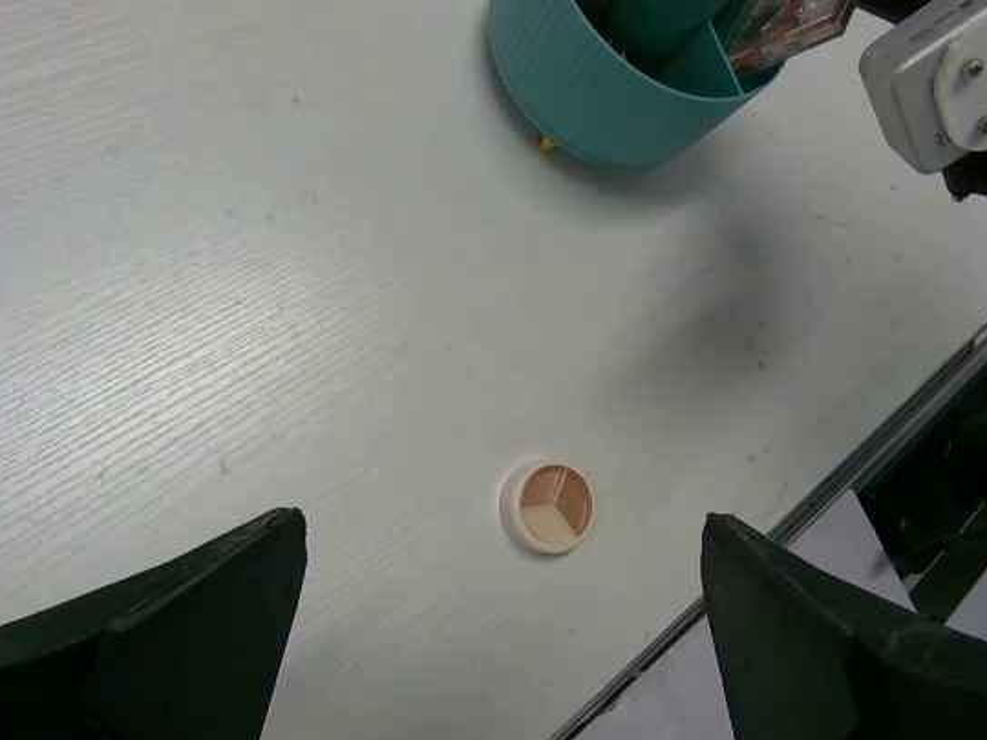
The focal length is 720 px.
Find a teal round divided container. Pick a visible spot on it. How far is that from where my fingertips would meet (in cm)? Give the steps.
Where the fingertips would meet: at (499, 526), depth ~ 14.9 cm
Teal round divided container: at (626, 119), depth ~ 35.7 cm
Forward = object depth - fingertip depth = 35.7 - 14.9 = 20.8 cm
Right of the fingertips ~ 5.6 cm
Down from the fingertips ~ -18.0 cm
Straight-line distance = sqrt(forward**2 + right**2 + down**2) = sqrt(20.8**2 + 5.6**2 + (-18.0)**2) = 28.1 cm
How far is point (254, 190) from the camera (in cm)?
34.4
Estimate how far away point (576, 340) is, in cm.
40.5
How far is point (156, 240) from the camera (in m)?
0.323
